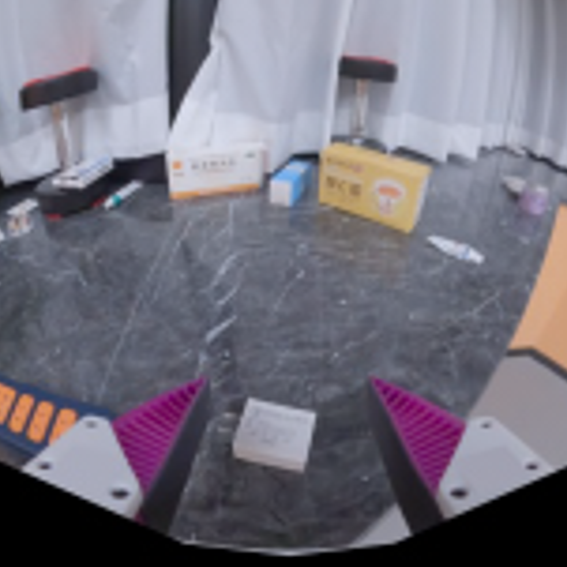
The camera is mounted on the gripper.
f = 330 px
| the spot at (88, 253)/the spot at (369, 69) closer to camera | The spot at (88, 253). |
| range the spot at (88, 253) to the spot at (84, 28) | 0.424 metres. |
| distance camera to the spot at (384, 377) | 0.283 metres. |
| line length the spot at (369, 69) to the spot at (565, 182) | 1.119 metres. |
